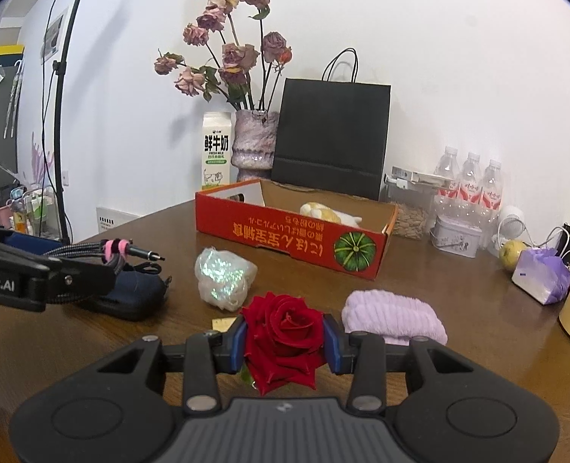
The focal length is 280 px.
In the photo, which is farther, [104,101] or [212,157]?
[104,101]

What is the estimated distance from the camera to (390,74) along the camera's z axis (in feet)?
1.942

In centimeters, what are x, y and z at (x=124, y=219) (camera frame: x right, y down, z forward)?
(-69.0, -6.4, 107.4)

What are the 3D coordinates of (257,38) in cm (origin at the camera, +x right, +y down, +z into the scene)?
(-7.9, -57.1, 68.3)

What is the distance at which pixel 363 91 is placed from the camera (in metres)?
0.533

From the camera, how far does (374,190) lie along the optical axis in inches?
22.73

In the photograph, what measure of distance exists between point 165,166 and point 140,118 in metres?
0.237

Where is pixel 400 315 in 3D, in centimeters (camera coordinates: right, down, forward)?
(10.4, 7.3, 22.9)

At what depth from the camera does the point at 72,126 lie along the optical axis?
110.3 centimetres

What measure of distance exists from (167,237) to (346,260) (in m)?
0.304

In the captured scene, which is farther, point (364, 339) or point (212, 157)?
point (212, 157)

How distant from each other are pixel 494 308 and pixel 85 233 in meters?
1.700

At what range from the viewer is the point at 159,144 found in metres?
0.914

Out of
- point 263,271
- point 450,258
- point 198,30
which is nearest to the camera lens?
point 263,271

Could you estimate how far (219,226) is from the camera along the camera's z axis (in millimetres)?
467

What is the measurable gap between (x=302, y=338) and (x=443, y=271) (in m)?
0.406

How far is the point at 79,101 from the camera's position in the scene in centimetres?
103.9

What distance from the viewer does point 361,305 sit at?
0.240 metres

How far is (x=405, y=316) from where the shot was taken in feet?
0.747

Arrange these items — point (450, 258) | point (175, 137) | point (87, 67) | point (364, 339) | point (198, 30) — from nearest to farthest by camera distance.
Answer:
1. point (364, 339)
2. point (450, 258)
3. point (198, 30)
4. point (175, 137)
5. point (87, 67)

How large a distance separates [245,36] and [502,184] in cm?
80.7

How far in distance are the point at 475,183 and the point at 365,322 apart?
0.544 meters

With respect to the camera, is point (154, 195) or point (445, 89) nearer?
point (445, 89)
